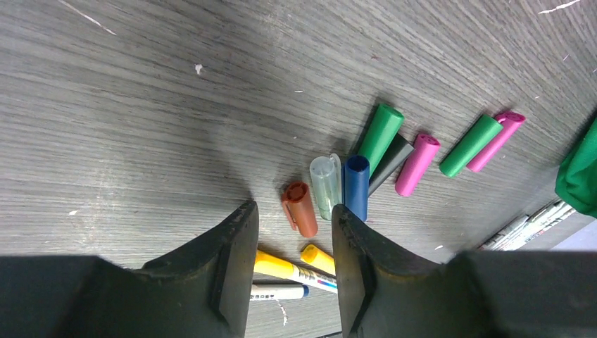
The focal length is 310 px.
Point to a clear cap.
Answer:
[325, 186]

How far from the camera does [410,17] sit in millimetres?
108

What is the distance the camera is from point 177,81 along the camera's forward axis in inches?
3.66

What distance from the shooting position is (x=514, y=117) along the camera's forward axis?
17.5 centimetres

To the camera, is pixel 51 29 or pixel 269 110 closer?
pixel 51 29

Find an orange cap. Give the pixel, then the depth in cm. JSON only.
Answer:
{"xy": [300, 210], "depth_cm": 15.0}

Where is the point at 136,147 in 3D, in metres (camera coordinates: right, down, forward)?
(-0.055, -0.008, 0.103)

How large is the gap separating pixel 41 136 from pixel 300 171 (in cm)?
9.6

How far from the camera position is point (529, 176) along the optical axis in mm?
272

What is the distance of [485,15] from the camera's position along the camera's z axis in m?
0.121

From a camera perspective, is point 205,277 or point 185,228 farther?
point 185,228

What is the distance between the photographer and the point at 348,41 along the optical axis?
10.6 cm

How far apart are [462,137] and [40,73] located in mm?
194

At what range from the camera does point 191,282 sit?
2.23 inches

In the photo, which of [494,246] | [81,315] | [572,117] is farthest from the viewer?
[494,246]

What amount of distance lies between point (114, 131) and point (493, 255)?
0.104 metres

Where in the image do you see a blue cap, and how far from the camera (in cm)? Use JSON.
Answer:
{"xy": [356, 186], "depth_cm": 13.8}

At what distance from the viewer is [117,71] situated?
0.277 feet

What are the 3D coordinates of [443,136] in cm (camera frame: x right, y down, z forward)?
(8.2, -2.0, 17.1)

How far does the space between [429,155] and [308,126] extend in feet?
0.238
